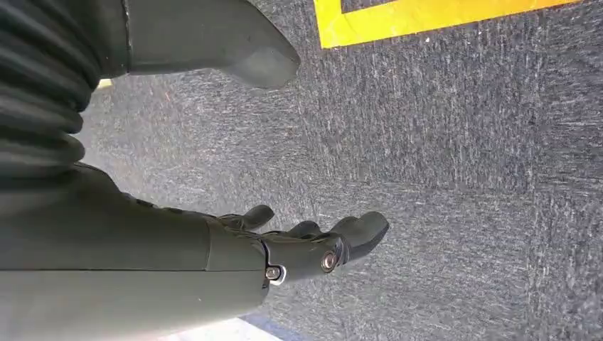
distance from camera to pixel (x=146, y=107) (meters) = 1.181
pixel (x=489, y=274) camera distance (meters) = 0.659
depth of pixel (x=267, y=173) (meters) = 0.929
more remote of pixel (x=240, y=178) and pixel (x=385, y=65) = pixel (x=240, y=178)
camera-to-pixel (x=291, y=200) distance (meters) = 0.917
